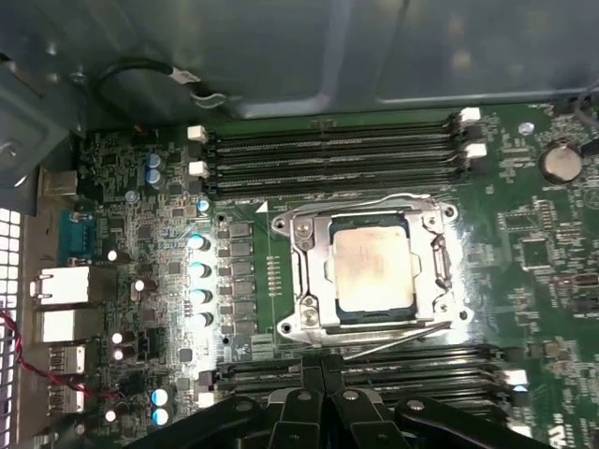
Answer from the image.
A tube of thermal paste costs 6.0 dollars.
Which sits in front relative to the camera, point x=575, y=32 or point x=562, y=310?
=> Point x=575, y=32.
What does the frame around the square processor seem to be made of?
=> Silvery metal
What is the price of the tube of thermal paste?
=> 6.0 dollars
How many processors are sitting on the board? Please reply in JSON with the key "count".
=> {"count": 1}
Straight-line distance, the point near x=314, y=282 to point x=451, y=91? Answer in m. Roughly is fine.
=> 0.13 m.
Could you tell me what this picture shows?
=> A black gripper reaches over a green computer motherboard that sits in a metal case, with a processor in its socket and long dark memory slots on either side.
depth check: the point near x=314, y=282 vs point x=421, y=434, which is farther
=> The point near x=314, y=282.
